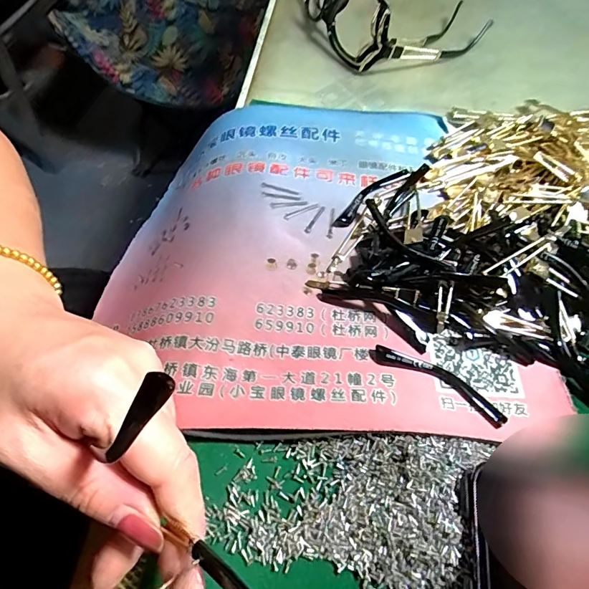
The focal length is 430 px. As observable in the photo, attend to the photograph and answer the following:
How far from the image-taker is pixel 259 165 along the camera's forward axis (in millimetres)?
297

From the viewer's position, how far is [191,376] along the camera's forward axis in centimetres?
22.1

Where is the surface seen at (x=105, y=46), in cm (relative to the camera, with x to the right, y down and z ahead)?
(-46.4, -60.9, 104.8)

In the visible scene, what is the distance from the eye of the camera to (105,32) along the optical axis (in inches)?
41.68

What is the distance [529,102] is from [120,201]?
46.84 inches

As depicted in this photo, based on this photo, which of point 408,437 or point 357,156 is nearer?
point 408,437

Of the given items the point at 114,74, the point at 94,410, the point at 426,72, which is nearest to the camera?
the point at 94,410

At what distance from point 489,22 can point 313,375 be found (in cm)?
39.0

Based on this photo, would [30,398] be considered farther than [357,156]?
No

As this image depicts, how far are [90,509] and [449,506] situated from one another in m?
0.15

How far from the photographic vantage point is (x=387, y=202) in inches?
11.63

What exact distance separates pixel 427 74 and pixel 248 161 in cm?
20.5

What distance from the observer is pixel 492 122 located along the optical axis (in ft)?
1.11

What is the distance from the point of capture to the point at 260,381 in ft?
0.74

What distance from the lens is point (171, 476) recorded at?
0.15 metres

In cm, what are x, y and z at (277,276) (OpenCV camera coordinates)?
(-1.0, -1.1, 25.9)

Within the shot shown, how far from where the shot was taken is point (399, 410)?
0.21 m

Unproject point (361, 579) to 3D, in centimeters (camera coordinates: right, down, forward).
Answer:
(2.9, 12.3, 18.4)

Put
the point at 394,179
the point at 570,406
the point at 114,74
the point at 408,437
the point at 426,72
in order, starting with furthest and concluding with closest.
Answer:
1. the point at 114,74
2. the point at 426,72
3. the point at 394,179
4. the point at 570,406
5. the point at 408,437

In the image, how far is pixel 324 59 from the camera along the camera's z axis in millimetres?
387

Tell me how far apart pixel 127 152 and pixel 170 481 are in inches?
53.93

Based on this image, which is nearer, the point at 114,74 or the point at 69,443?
the point at 69,443

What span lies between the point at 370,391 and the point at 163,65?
46.13 inches
